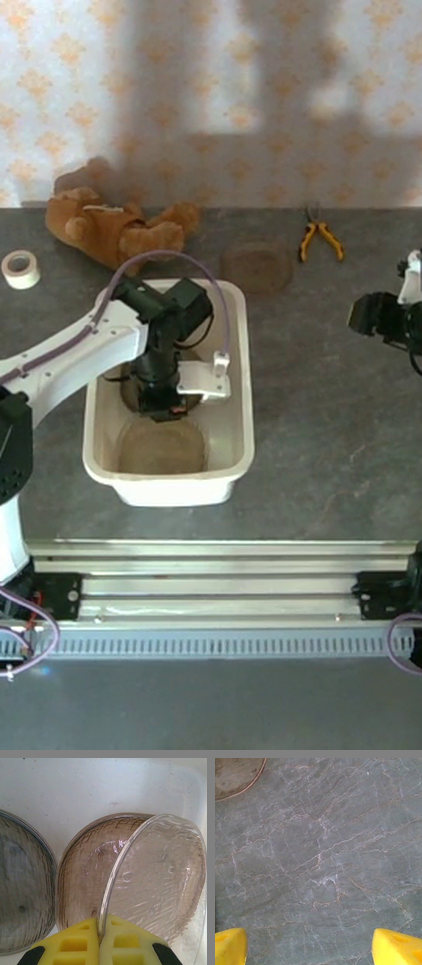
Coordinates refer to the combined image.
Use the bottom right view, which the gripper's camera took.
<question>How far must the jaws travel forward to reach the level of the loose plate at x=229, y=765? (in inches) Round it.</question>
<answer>11 inches</answer>
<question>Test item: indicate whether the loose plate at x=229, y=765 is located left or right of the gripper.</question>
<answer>Left</answer>
